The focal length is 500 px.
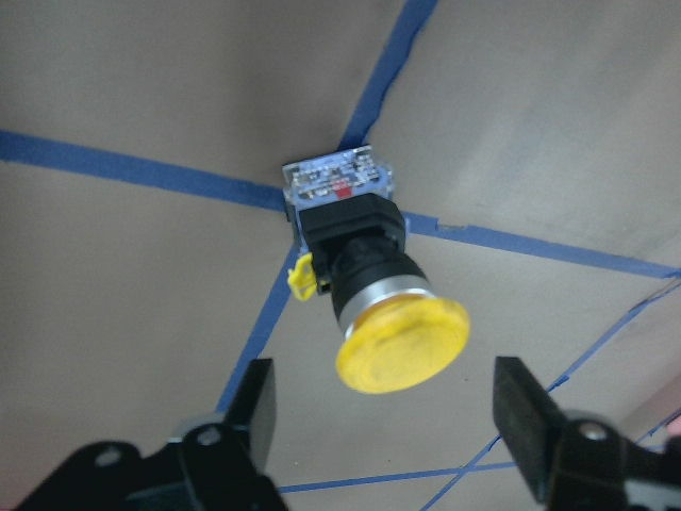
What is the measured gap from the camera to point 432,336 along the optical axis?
0.125 metres

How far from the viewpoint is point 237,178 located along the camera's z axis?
0.172m

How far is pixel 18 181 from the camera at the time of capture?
0.494 ft

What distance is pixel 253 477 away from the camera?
8.3 centimetres

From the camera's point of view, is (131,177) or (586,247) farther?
(586,247)

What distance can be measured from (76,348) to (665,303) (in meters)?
0.348

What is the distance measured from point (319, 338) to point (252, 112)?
4.93 inches

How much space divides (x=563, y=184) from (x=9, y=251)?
0.718ft

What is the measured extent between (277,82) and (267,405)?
0.095m

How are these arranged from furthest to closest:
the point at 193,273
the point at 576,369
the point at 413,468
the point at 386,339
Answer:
1. the point at 413,468
2. the point at 576,369
3. the point at 193,273
4. the point at 386,339

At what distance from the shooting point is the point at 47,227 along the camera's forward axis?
0.163 m

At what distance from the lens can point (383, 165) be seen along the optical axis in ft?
0.602

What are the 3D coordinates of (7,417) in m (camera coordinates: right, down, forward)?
(-0.153, 0.073, 0.221)

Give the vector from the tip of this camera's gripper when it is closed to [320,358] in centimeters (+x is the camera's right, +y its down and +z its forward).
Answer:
(-2.6, 1.6, 9.9)

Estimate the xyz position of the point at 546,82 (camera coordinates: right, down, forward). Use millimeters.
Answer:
(72, -63, 182)

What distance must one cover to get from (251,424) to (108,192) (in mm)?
94

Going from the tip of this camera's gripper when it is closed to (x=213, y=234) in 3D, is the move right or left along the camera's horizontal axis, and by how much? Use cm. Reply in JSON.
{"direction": "left", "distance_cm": 6.2}

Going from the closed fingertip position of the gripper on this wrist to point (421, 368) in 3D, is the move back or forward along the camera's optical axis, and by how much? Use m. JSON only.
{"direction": "back", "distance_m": 0.024}

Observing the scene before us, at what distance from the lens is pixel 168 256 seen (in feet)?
0.609

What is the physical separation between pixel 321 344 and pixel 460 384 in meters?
0.119

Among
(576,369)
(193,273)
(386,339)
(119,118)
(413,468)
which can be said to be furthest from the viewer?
(413,468)

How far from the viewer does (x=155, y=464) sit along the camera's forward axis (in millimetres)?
104

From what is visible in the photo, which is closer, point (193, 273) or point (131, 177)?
point (131, 177)

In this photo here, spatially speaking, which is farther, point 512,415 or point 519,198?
point 519,198

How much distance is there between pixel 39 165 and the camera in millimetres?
149

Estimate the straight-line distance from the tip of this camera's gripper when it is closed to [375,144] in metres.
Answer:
0.080

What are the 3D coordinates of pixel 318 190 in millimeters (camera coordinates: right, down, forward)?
(-10, -21, 161)
